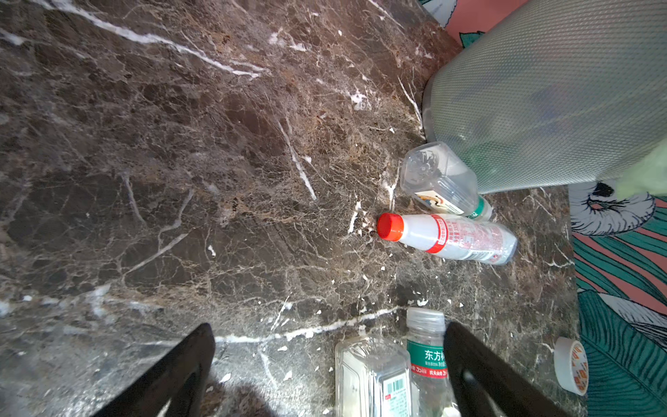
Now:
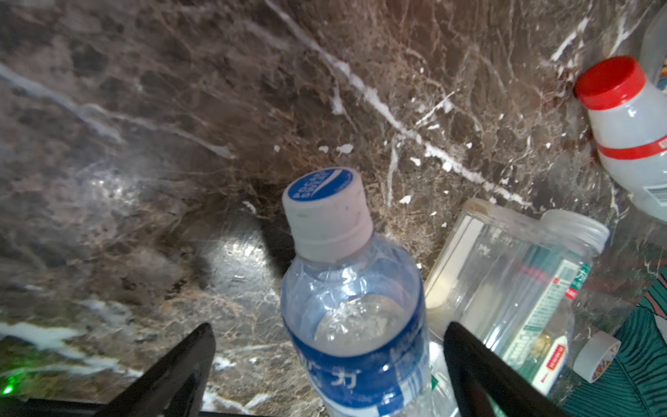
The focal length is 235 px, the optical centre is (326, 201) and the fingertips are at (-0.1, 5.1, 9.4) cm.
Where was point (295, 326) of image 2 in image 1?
out of view
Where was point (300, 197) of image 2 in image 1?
out of view
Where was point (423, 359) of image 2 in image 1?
out of view
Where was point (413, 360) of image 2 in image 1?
out of view
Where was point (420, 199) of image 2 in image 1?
[300, 368]
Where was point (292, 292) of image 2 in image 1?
out of view
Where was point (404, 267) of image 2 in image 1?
out of view
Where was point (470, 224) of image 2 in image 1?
[350, 356]
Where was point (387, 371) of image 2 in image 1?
out of view
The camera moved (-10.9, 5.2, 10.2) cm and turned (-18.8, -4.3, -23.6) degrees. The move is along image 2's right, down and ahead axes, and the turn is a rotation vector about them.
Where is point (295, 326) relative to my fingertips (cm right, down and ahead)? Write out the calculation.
Match in image 1: out of view, so can't triangulate
Estimated depth ≈ 8.8 cm
Right of the camera ≈ -1.2 cm
Down from the camera ≈ 4.4 cm
From the fingertips = (right, down, depth) - fingertips = (-1.2, 4.4, 8.8) - (-0.1, 5.1, 9.4) = (-1.1, -0.7, -0.6) cm
Between the fingers? yes
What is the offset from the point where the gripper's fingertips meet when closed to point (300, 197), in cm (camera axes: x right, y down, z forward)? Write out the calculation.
Match in image 1: out of view, so can't triangulate
Estimated depth ≈ 7.9 cm
Right of the camera = (x - centre x) × depth / focal length = (300 - 326) × 7.9 / 235 = -0.9 cm
Down from the camera = (y - centre y) × depth / focal length = (197 - 201) × 7.9 / 235 = -0.1 cm
From the fingertips = (right, down, depth) - fingertips = (-0.9, -0.1, 7.9) - (-0.1, 5.1, 9.4) = (-0.8, -5.2, -1.5) cm
Between the fingers? no
